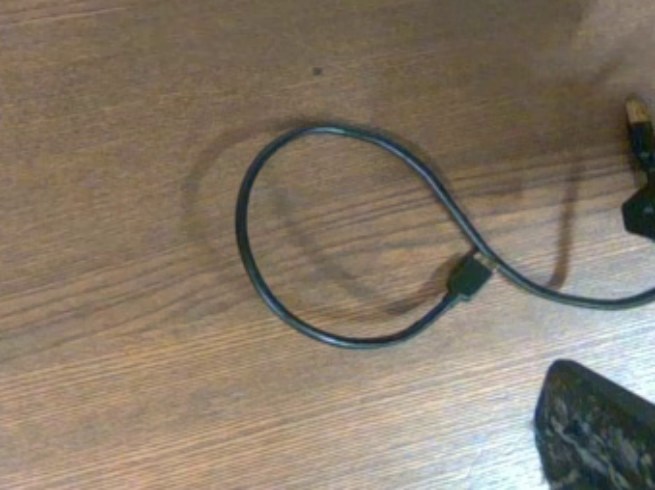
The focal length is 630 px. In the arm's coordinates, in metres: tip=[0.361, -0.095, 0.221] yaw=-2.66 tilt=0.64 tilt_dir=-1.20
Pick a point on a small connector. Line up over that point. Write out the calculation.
Small connector: at (474, 271)
Spot straight below the gripper: (208, 314)
Offset right in the picture ≈ 0.141 m
Offset up in the picture ≈ 0.023 m
Picture right, in the arm's axes = (cos(yaw), sin(yaw)) = (cos(-2.66), sin(-2.66)) = (-0.886, -0.463)
Picture up, in the arm's axes = (-sin(yaw), cos(yaw)) = (0.463, -0.886)
Move = offset right × picture right + offset up × picture up = 0.141 × (-0.886, -0.463) + 0.023 × (0.463, -0.886) = (-0.114, -0.086) m
New position = tip + move = (0.361, -0.095) + (-0.114, -0.086) = (0.247, -0.181) m
Distance to move = √((-0.114)² + (-0.086)²) = 0.143 m
Lined up already (within 0.02 m)? 0.143 ≥ 0.02, so no
